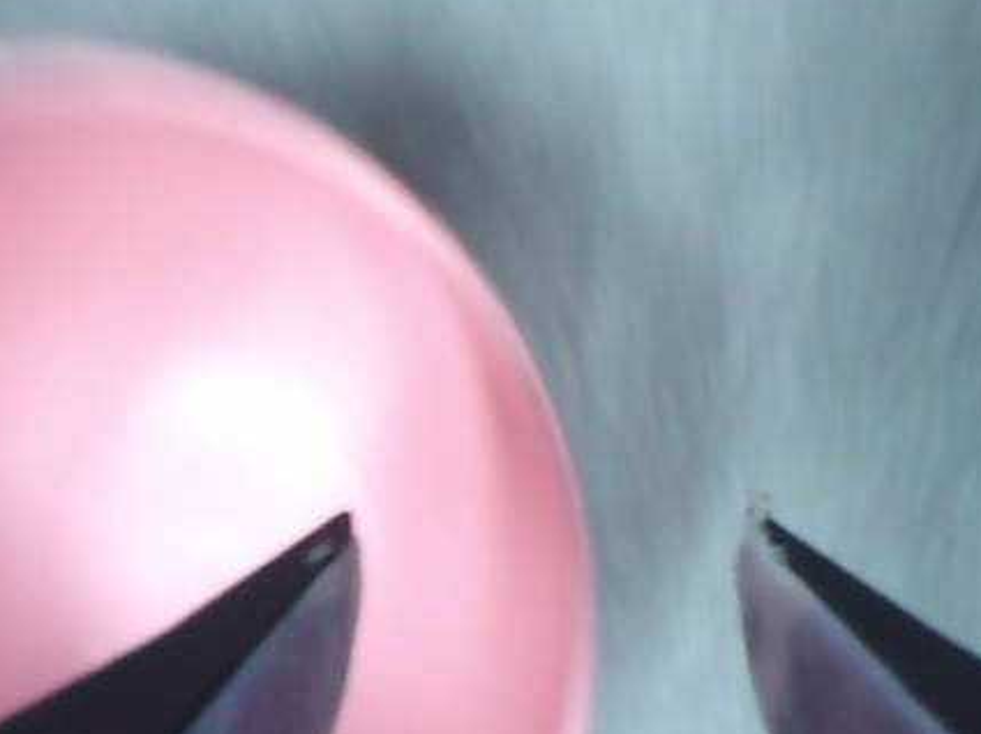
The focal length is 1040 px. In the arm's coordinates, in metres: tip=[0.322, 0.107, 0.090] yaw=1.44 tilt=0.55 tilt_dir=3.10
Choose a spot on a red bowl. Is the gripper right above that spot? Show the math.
Red bowl: pixel (130, 328)
Where the gripper would land: (564, 534)
Error right in the picture ≈ -0.079 m
Error up in the picture ≈ 0.036 m
Picture right, in the arm's axes = (cos(yaw), sin(yaw)) = (cos(1.44), sin(1.44)) = (0.130, 0.991)
Picture up, in the arm's axes = (-sin(yaw), cos(yaw)) = (-0.991, 0.130)
Move = error right * picture right + error up * picture up = -0.079 * (0.130, 0.991) + 0.036 * (-0.991, 0.130) = (-0.046, -0.074) m
Target = tip + move = (0.322, 0.107) + (-0.046, -0.074) = (0.276, 0.033) m
Distance to move = sqrt((-0.046)^2 + (-0.074)^2) = 0.087 m
Lined up (within 0.02 m)? 0.087 >= 0.02, so no
